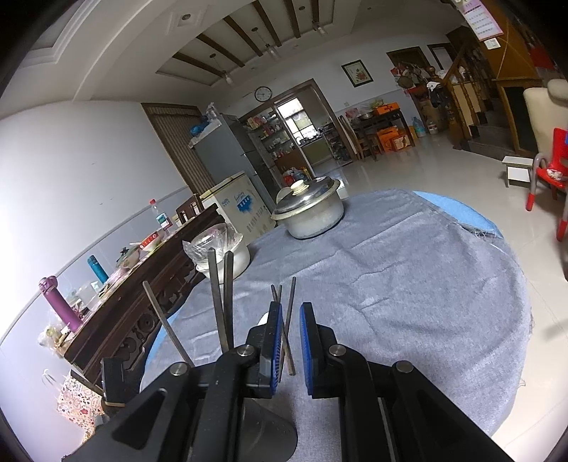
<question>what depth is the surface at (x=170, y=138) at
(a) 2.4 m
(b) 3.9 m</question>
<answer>a</answer>
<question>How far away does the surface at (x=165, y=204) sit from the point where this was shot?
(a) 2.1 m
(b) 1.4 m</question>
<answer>a</answer>
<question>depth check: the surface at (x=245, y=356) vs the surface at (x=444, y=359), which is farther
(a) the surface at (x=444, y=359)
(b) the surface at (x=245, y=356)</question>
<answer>a</answer>
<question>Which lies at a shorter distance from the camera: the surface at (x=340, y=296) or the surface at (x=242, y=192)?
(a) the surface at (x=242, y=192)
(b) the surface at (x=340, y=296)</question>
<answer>b</answer>
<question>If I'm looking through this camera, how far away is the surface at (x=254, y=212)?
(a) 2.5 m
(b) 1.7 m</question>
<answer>a</answer>
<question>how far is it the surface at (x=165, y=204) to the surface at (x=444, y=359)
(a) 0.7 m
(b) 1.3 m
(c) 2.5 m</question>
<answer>c</answer>
